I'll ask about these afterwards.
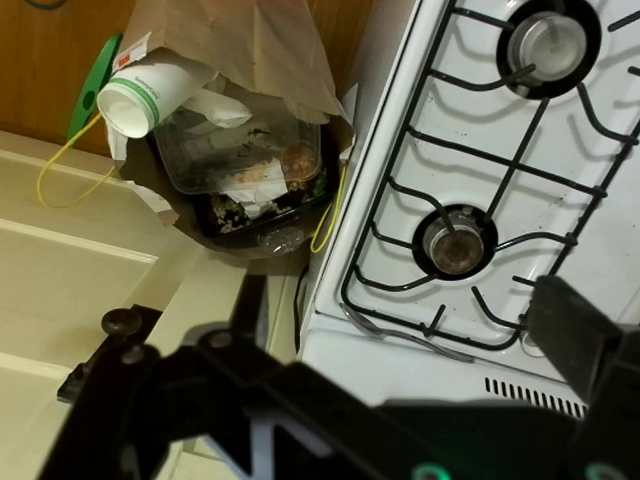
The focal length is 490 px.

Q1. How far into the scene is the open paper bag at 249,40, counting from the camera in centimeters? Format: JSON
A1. {"estimate_cm": 60.7}

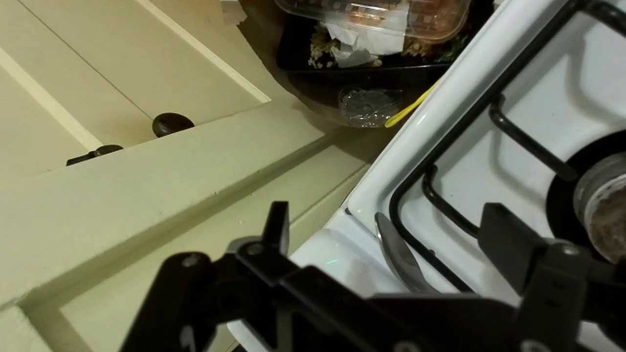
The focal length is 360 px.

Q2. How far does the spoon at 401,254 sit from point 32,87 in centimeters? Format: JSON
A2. {"estimate_cm": 57.1}

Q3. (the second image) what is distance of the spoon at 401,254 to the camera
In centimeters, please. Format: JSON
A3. {"estimate_cm": 25.6}

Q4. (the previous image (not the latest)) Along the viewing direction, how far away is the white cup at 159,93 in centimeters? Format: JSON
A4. {"estimate_cm": 52.9}

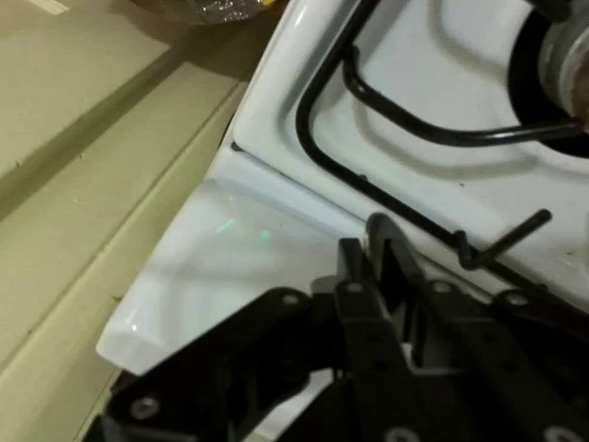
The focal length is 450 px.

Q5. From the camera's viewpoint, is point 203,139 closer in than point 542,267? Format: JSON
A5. {"estimate": false}

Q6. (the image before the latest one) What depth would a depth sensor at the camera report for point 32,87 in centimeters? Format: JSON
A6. {"estimate_cm": 51.9}

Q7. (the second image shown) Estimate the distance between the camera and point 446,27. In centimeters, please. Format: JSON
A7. {"estimate_cm": 38.2}

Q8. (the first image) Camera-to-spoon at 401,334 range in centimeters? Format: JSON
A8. {"estimate_cm": 62.1}

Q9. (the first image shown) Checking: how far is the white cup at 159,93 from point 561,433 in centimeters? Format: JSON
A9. {"estimate_cm": 52.8}

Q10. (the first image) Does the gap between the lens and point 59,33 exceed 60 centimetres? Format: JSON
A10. {"estimate": true}

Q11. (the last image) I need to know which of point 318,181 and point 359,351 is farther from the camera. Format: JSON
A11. {"estimate": "point 318,181"}

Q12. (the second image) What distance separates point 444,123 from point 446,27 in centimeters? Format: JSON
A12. {"estimate_cm": 20.9}

